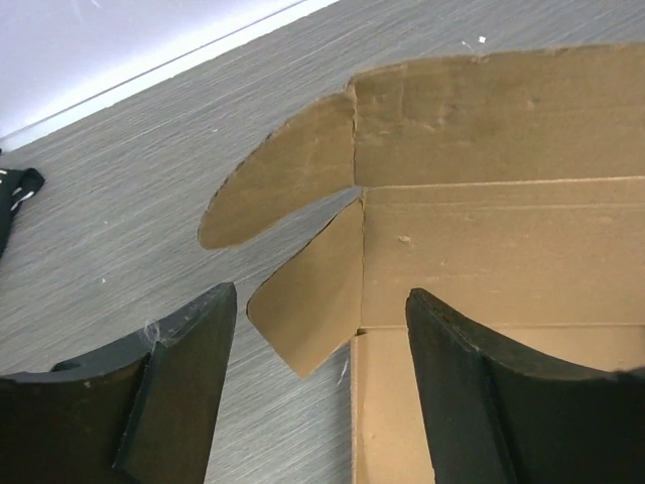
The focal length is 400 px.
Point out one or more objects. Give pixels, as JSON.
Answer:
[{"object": "box", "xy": [484, 232]}]

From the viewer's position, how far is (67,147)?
14.75 inches

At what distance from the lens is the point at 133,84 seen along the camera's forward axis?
0.384 m

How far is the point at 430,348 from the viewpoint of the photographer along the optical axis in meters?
0.114

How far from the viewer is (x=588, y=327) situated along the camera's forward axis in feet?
1.035

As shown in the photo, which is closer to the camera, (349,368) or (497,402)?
(497,402)

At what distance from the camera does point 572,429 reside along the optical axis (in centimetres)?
5.4

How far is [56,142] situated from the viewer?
37.5 centimetres

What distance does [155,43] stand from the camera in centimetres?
37.2

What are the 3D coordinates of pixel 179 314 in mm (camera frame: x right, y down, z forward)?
(-40, 20, 111)

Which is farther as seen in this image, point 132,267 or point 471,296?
point 132,267

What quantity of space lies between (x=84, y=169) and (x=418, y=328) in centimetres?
36.8

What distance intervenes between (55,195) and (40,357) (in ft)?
0.486

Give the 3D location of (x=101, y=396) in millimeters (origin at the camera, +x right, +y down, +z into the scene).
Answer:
(-34, 24, 60)

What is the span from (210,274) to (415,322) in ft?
0.861

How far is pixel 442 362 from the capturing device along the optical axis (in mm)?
103

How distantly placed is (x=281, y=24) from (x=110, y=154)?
0.698 ft

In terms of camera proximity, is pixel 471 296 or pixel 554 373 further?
pixel 471 296
